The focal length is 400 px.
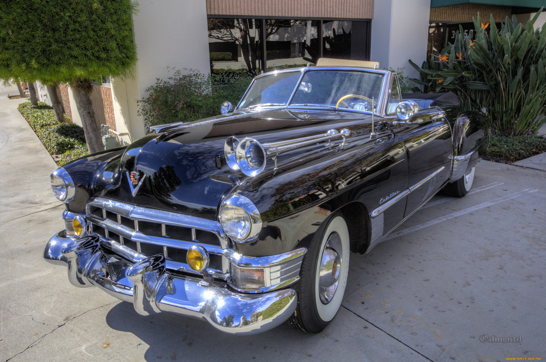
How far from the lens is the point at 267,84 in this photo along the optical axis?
154 inches

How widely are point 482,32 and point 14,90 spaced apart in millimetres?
36286

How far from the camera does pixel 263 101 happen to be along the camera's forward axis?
12.4 feet

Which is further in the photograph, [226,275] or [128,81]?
[128,81]

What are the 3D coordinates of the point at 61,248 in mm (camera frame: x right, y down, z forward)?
(-1466, 466, 2762)

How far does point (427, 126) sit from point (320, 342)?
2306 mm

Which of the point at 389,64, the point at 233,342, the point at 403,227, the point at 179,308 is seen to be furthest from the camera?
the point at 389,64

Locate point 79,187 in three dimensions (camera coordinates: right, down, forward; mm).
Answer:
(-1398, 47, 2869)

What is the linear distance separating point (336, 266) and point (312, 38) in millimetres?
7260

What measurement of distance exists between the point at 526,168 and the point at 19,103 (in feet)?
75.3

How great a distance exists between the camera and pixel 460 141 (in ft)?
14.2

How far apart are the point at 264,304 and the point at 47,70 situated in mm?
4744

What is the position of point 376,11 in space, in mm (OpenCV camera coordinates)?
(2447, -4005, 9367)

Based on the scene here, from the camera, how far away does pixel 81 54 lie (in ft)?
17.1

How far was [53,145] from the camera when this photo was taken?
885 cm

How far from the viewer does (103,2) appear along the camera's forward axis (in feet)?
17.4

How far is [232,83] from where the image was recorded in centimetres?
739

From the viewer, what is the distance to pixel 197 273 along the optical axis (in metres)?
2.16

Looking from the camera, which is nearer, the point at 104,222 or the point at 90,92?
the point at 104,222

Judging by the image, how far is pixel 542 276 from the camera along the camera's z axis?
3.10 metres

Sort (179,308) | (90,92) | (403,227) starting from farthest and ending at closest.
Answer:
(90,92), (403,227), (179,308)

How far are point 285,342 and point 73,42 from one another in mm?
4712

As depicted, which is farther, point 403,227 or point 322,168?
point 403,227
